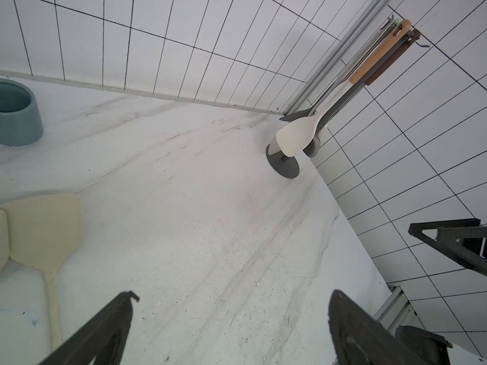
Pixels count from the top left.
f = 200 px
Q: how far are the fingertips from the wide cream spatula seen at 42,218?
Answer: Roughly 32 cm
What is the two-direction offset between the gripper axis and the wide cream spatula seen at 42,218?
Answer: Left 26 cm and down 9 cm
